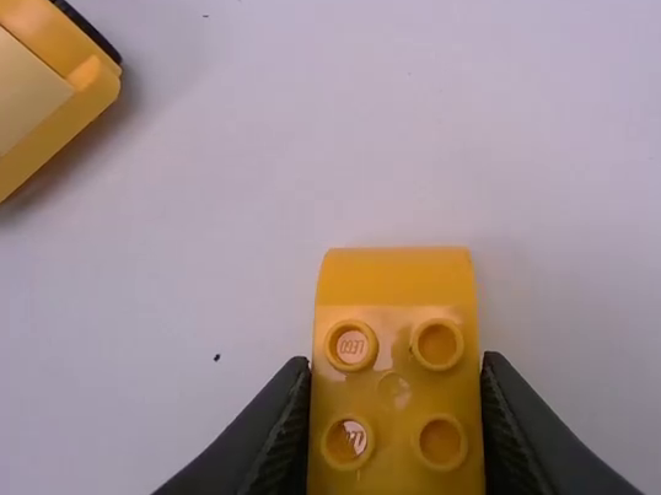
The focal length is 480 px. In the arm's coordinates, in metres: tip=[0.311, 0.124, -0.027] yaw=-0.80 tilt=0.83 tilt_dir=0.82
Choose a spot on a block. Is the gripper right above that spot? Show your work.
Block: at (395, 397)
Going straight down, the gripper lands at: (398, 382)
Gap right in the picture ≈ 0.000 m
Gap up in the picture ≈ -0.003 m
Picture right, in the arm's axes = (cos(yaw), sin(yaw)) = (cos(-0.80), sin(-0.80)) = (0.697, -0.717)
Picture up, in the arm's axes = (-sin(yaw), cos(yaw)) = (0.717, 0.697)
Move = gap right × picture right + gap up × picture up = 0.000 × (0.697, -0.717) + (-0.003) × (0.717, 0.697) = (-0.002, -0.002) m
New position = tip + move = (0.311, 0.124) + (-0.002, -0.002) = (0.309, 0.122) m
Length of the move = √((-0.002)² + (-0.002)²) = 0.003 m
Lined up (within 0.02 m)? 0.003 < 0.02, so yes
